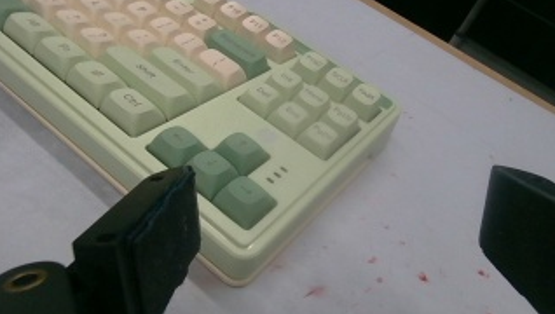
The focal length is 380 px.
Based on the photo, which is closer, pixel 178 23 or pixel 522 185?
pixel 522 185

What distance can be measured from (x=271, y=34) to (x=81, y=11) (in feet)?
0.342

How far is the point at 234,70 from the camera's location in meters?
0.207

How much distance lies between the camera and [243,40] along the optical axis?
226 millimetres

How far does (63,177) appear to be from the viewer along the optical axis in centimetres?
17.0

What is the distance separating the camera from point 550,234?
0.072 m

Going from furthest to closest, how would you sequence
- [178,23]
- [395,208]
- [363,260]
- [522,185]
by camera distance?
[178,23] → [395,208] → [363,260] → [522,185]

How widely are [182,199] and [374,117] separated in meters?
0.157

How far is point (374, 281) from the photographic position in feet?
0.563

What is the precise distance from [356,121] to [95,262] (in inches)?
6.24

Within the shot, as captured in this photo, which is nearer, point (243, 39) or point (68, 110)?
point (68, 110)

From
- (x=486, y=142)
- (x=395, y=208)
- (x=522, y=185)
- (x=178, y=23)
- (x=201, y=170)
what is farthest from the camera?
(x=486, y=142)

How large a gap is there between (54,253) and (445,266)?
177 millimetres

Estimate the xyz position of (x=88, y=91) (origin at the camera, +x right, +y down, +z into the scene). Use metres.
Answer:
(-0.083, -0.029, 0.176)

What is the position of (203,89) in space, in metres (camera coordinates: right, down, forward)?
(-0.036, -0.033, 0.192)

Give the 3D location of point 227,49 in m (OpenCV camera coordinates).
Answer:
(-0.027, -0.060, 0.219)

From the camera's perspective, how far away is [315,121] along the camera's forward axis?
0.663 feet

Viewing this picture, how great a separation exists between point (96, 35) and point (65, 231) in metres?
0.102

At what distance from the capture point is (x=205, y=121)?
185 millimetres

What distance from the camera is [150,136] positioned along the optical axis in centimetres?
17.0

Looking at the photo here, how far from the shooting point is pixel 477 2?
143.4cm

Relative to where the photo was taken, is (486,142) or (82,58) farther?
(486,142)

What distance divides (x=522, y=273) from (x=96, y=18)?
0.228 m
